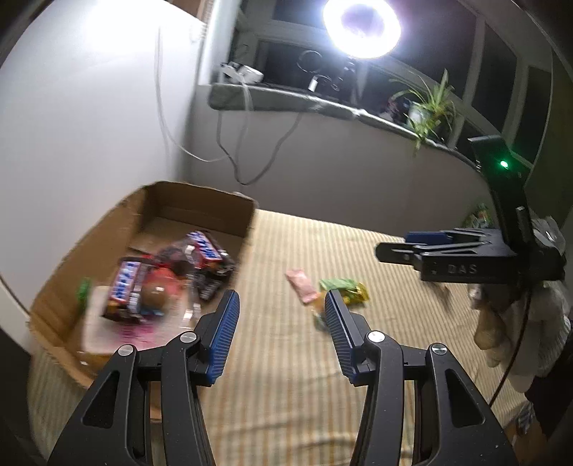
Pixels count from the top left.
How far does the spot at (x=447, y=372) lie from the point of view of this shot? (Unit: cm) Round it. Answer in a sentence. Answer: The depth is 5 cm.
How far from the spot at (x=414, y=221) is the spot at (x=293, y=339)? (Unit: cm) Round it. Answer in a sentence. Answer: I get 80 cm.
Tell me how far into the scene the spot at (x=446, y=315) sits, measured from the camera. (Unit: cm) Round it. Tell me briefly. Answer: Approximately 26 cm.
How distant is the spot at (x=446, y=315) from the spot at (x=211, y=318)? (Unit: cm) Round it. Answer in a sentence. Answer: It's about 35 cm.
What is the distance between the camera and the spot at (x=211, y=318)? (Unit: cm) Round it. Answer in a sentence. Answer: It's about 9 cm away.
